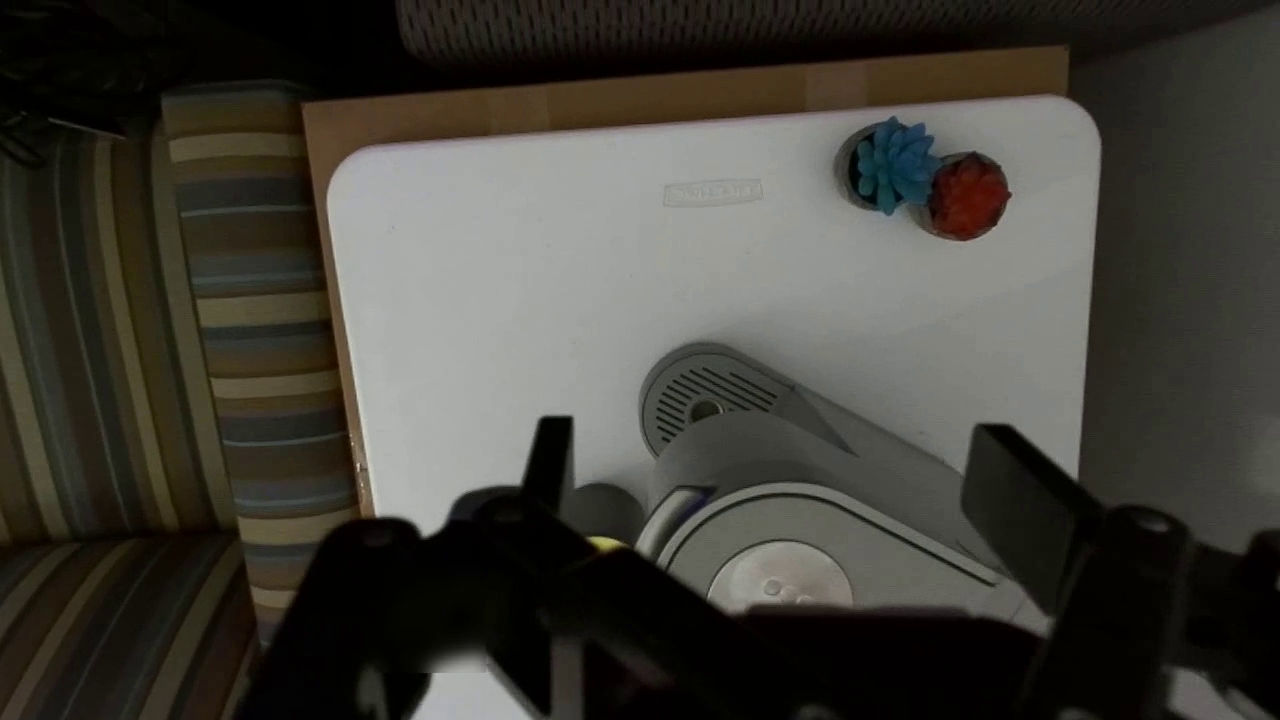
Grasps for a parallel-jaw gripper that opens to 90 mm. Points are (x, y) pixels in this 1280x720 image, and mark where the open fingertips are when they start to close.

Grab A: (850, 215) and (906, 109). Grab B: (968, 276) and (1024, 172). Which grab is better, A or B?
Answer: A

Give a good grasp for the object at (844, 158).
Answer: [[892, 235], [932, 111]]

